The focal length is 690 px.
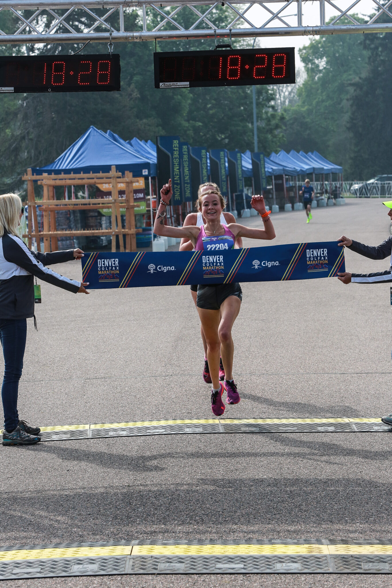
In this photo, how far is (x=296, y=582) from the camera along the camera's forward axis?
334cm

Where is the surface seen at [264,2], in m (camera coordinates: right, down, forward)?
(0.99, -4.22, 9.96)

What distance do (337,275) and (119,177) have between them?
14.9 m

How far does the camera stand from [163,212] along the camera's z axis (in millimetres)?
6359

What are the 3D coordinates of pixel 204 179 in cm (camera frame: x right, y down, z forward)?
(39, -502, 3006)

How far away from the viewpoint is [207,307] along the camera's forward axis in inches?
239

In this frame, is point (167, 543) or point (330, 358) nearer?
point (167, 543)

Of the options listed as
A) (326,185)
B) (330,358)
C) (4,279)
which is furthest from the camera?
(326,185)

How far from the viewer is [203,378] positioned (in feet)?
23.3

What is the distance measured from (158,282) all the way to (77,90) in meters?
4.93

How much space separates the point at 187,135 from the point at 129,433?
5873cm

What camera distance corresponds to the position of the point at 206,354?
6812 millimetres

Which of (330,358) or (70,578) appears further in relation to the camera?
(330,358)

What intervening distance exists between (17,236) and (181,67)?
5297 millimetres

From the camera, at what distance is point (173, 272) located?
617 centimetres

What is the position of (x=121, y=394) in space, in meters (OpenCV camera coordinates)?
(-0.74, 1.00, 6.81)

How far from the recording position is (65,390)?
705cm

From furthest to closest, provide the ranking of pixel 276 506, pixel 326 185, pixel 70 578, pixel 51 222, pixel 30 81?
pixel 326 185, pixel 51 222, pixel 30 81, pixel 276 506, pixel 70 578

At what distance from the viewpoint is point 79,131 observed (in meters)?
53.5

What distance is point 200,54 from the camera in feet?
32.3

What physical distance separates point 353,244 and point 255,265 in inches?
35.0

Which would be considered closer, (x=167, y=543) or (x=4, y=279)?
(x=167, y=543)

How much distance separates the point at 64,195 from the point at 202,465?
2215 centimetres
